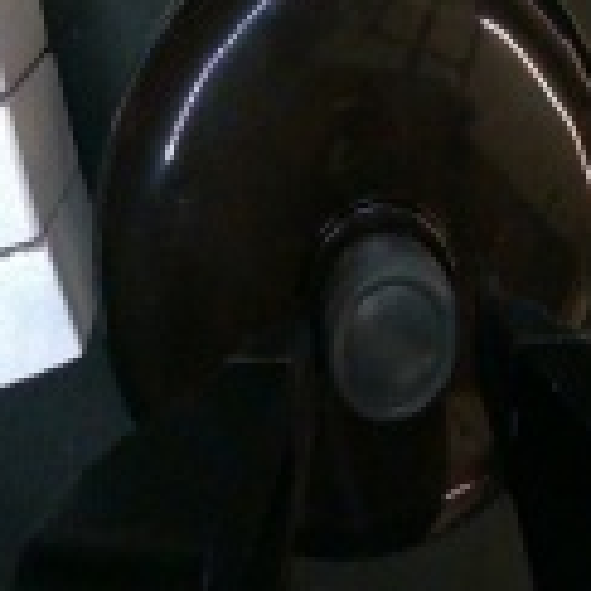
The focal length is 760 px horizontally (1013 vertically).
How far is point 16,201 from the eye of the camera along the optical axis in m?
0.150

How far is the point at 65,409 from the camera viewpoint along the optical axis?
210 mm

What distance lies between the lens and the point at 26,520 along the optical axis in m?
0.221

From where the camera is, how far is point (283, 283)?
127mm

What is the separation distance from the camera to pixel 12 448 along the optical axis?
0.697 feet
